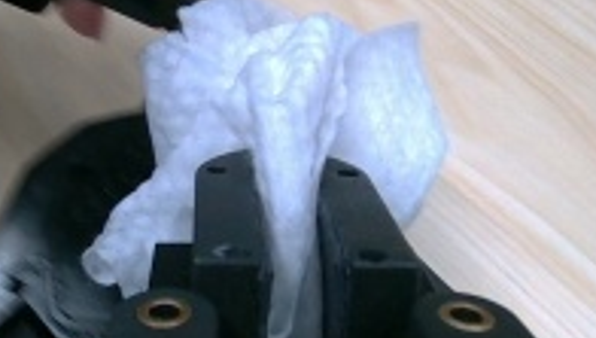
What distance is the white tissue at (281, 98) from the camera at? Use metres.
0.095 metres
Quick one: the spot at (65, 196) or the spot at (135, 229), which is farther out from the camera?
The spot at (65, 196)
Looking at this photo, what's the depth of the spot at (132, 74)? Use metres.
0.195 metres
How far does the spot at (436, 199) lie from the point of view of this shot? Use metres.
0.182 metres
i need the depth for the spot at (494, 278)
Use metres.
0.170 metres
